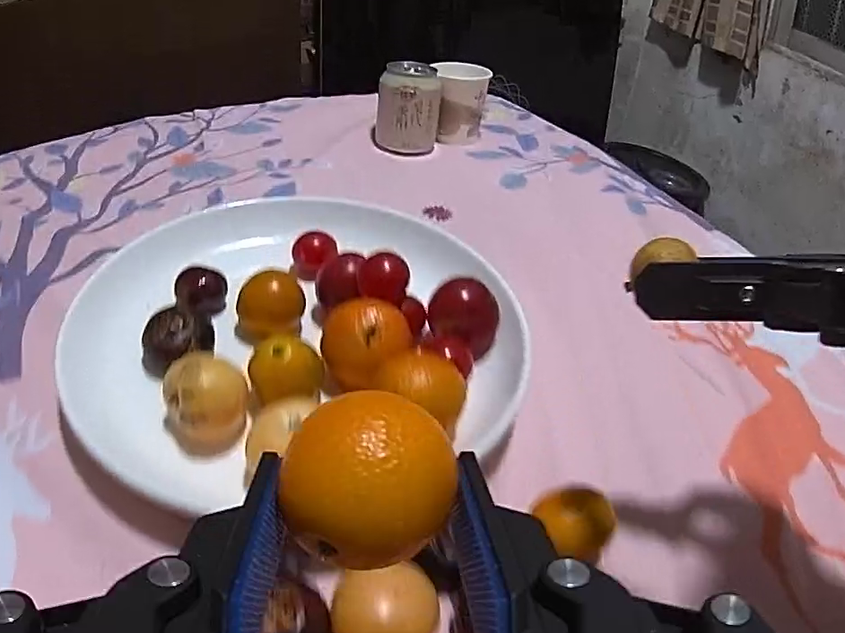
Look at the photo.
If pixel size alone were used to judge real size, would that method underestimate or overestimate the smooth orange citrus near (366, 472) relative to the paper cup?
overestimate
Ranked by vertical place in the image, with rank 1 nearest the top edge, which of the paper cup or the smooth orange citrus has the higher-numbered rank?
the smooth orange citrus
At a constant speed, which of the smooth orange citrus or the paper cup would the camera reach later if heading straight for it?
the paper cup
